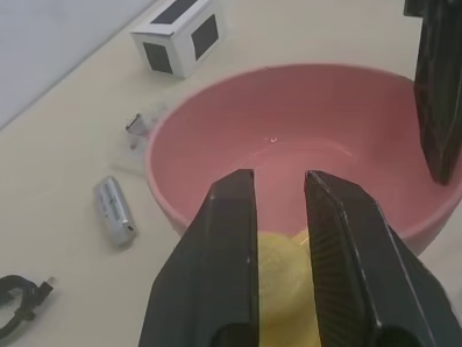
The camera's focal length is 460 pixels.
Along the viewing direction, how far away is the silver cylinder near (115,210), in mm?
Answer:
About 383 millimetres from the camera.
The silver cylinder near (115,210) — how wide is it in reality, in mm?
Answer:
Around 28 millimetres across.
